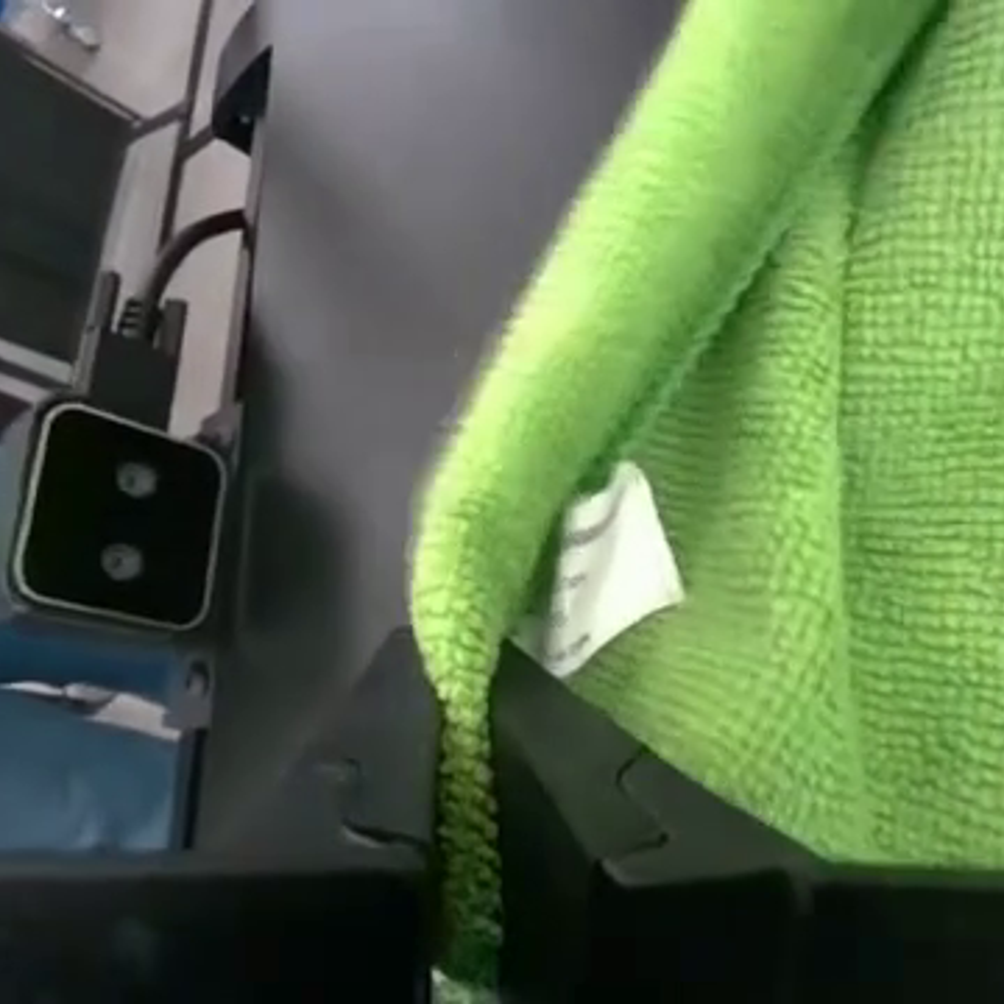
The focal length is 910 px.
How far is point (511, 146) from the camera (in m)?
0.163
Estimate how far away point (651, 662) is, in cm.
10.7
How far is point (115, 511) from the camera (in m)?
0.182
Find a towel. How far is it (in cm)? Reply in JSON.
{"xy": [891, 308], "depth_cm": 10.6}
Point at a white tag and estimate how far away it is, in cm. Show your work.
Position in the image: (620, 584)
Endpoints: (560, 530), (625, 628)
Size in the image = √((625 - 560)² + (628 - 530)²) = 118 px
True size ≈ 1.4 cm
Distance from the camera = focal length · true size / size in the image = 910 · 1.4 / 118 = 10.8 cm
